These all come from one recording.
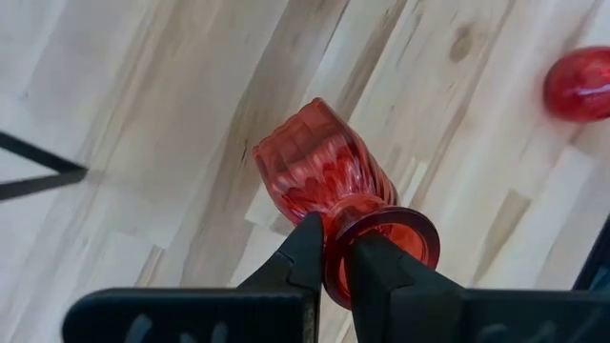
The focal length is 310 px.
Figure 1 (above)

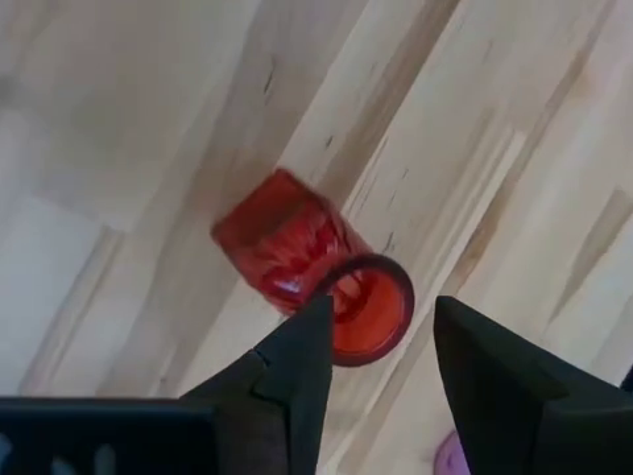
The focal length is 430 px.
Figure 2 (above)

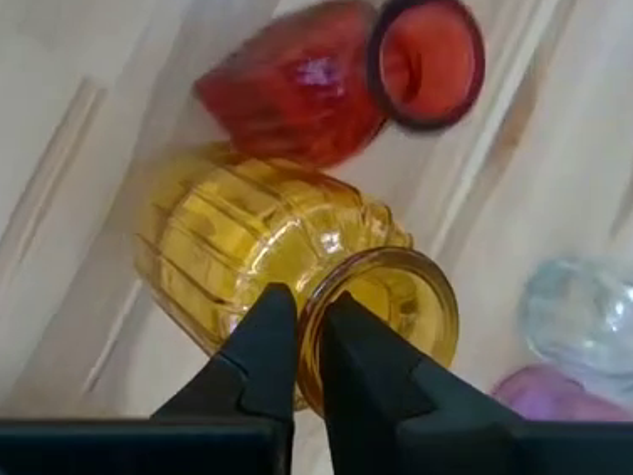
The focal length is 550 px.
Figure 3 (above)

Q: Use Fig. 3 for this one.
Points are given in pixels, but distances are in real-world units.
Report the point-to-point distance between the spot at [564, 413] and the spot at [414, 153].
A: I get 149 mm.
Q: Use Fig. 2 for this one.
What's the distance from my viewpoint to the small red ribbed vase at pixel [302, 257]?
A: Close to 153 mm.
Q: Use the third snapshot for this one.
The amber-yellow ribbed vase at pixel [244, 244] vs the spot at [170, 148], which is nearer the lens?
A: Closer: the amber-yellow ribbed vase at pixel [244, 244]
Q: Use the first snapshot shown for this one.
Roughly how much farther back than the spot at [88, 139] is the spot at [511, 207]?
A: It's 85 mm farther away.
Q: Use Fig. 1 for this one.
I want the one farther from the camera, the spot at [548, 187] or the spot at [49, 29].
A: That's the spot at [548, 187].
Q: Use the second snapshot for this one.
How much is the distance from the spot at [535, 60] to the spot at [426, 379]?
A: The distance is about 218 mm.
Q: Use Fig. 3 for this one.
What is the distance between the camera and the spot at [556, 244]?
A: That's 319 mm.
